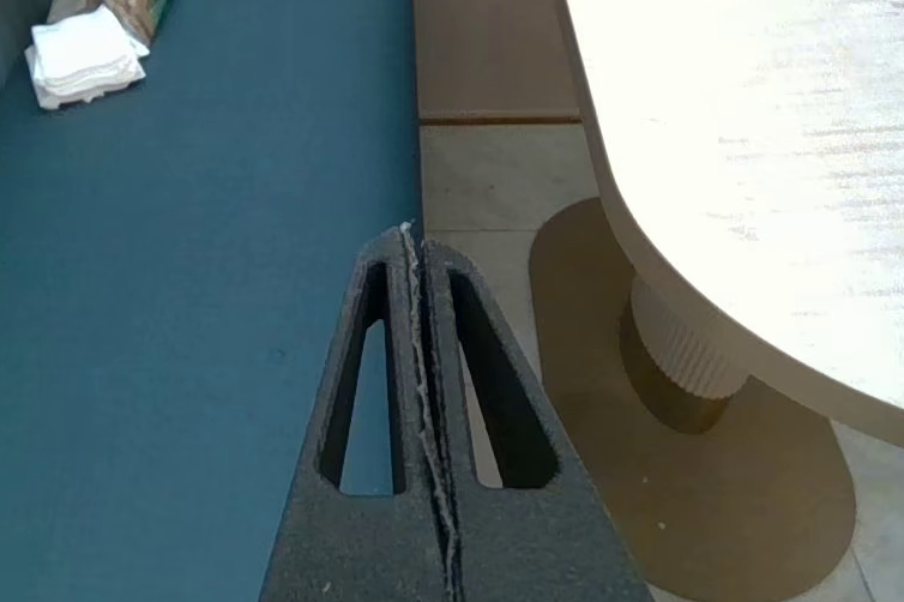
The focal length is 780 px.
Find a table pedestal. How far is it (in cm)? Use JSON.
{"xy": [715, 464], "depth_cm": 108.9}
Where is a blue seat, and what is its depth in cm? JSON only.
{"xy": [17, 530], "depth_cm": 61.8}
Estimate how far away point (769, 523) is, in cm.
103.0
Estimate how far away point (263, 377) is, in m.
0.701
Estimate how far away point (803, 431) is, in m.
1.114
